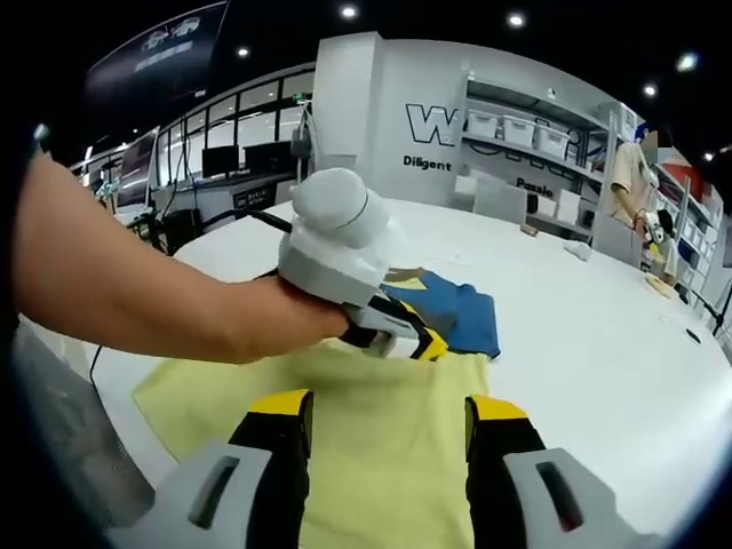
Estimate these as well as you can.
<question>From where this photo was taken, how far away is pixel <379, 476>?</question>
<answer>approximately 0.15 m</answer>
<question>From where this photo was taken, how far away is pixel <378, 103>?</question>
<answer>approximately 2.14 m</answer>
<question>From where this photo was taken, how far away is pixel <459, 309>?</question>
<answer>approximately 0.34 m</answer>
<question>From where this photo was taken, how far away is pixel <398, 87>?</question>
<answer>approximately 2.00 m</answer>
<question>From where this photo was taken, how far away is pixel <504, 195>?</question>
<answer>approximately 1.62 m</answer>
